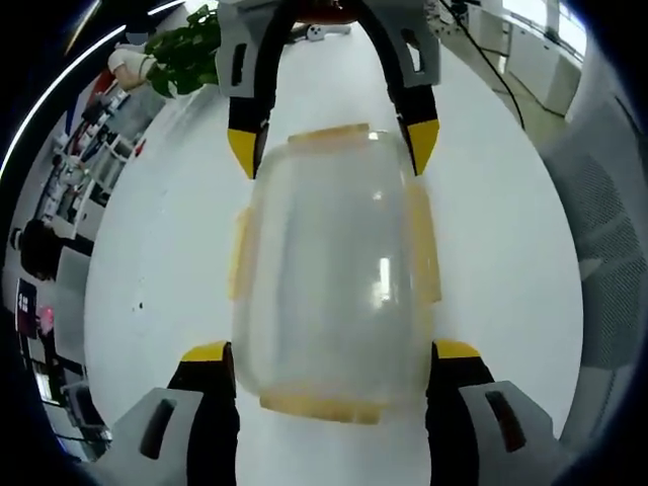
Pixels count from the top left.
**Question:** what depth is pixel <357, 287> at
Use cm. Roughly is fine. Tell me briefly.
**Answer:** Judging by eye, pixel <357, 287> is 15 centimeters from the camera.

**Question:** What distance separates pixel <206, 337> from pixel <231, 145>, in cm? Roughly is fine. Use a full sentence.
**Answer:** Measured point to point, pixel <206, 337> and pixel <231, 145> are 19 centimeters apart.

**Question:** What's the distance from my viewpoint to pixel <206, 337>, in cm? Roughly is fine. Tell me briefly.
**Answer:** Pixel <206, 337> appears at a camera distance of 19 centimeters.

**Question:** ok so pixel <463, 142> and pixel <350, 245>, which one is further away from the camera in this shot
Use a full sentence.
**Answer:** From the camera's viewpoint, the farther of pixel <463, 142> and pixel <350, 245> is pixel <463, 142>.

